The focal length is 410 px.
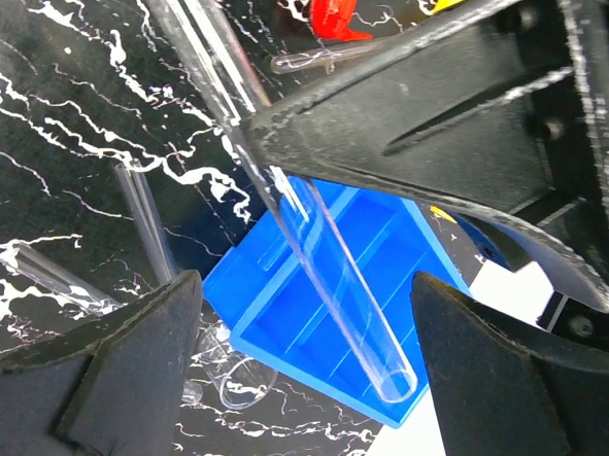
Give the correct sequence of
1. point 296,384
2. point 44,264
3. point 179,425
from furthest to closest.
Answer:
point 296,384
point 179,425
point 44,264

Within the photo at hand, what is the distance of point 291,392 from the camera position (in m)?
0.517

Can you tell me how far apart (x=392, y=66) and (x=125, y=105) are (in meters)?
0.250

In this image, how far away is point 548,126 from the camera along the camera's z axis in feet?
0.353

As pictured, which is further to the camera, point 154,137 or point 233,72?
point 154,137

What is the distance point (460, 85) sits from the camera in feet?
0.341

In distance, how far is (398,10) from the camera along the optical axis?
39.5 centimetres

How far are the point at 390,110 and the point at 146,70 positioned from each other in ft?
0.811

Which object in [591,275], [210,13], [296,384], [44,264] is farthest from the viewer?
[296,384]

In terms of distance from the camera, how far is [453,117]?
0.104 metres

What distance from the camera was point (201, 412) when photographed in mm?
442

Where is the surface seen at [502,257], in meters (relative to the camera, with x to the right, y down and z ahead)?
(0.077, 0.012, 0.156)

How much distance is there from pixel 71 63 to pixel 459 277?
433 millimetres

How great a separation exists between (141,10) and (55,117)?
0.094 m

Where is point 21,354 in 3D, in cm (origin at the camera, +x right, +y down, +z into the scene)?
(-5.3, 2.4, 7.6)

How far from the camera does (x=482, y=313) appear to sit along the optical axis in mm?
98

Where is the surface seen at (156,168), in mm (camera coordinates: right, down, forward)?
(-117, -47, 320)

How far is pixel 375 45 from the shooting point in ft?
1.268

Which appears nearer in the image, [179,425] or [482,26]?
[482,26]

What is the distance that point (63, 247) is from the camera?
0.303 metres

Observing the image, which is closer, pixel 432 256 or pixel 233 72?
pixel 233 72

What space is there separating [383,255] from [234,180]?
0.217m

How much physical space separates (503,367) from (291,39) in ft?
1.083
